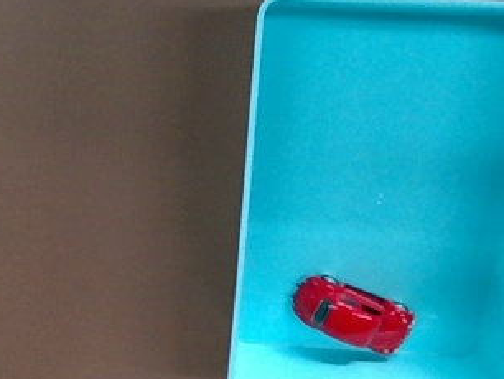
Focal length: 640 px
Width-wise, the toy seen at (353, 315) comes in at 1.7 inches.
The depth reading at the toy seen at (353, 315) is 19.8 inches.
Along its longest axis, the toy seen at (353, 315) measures 3.8 inches.
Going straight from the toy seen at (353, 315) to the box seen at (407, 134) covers 5.8 inches.
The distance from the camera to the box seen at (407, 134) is 19.1 inches.
